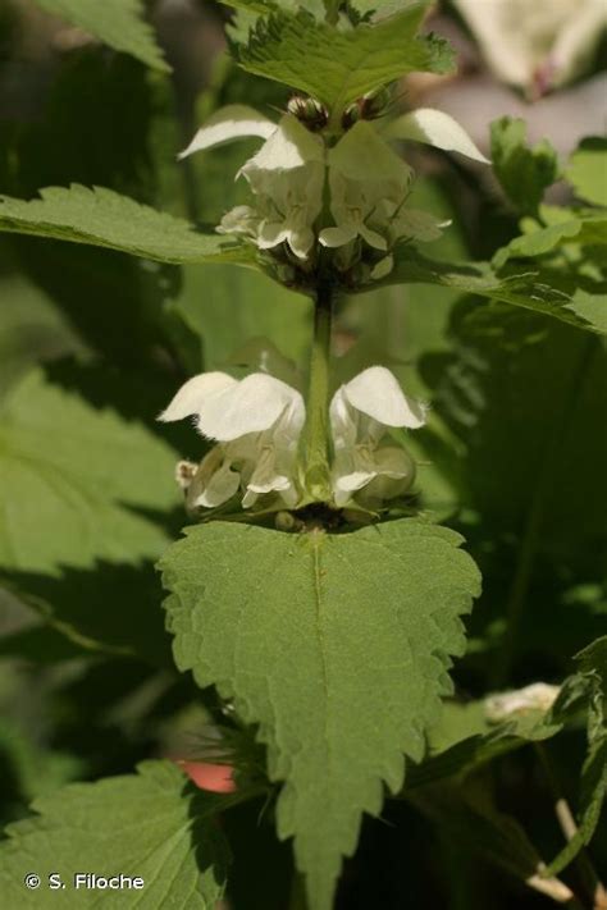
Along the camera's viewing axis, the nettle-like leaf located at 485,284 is 28.0 centimeters out.
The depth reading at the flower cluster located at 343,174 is 27.4 centimeters.
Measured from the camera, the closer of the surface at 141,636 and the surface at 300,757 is the surface at 300,757.
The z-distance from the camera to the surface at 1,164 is 35.9 centimeters.
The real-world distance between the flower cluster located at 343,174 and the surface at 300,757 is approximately 8.7 centimeters.
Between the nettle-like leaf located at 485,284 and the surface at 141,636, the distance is 11.4 centimeters.
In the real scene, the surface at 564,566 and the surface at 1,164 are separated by 13.3 centimeters, point to point.
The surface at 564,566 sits 37.4 centimeters from the camera.
